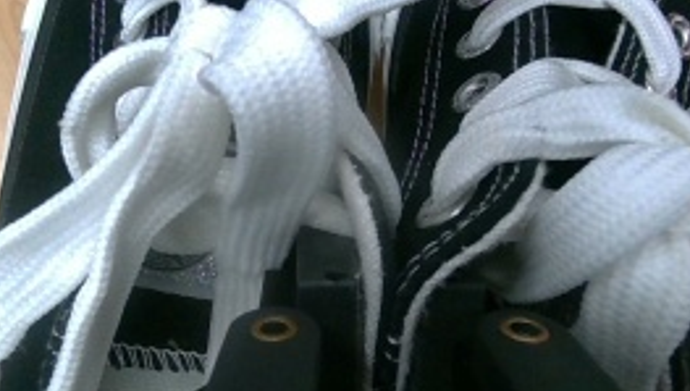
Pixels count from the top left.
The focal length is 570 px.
In this image, the depth of the spot at (683,292) is roughly 8.2 centimetres.
Looking through the camera, the spot at (463,245) is about 9.1 centimetres away.
In this image, the depth of the spot at (615,321) is roughly 8.5 centimetres.
The spot at (95,192) lies at roughly 9.0 centimetres from the camera.
The photo places the spot at (557,366) at a depth of 6.7 centimetres.
The actual distance between the spot at (683,292) and the spot at (347,224) is close to 4.9 centimetres.
